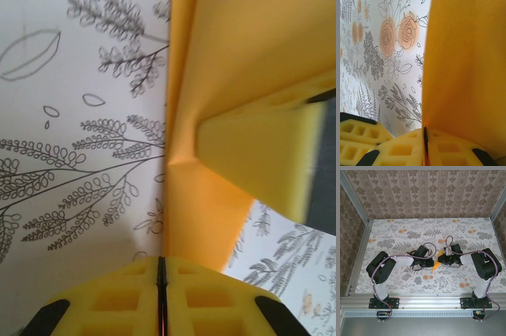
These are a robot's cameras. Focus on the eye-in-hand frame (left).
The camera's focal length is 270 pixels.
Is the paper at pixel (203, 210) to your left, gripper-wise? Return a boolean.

False

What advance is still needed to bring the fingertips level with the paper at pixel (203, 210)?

1.8 cm.

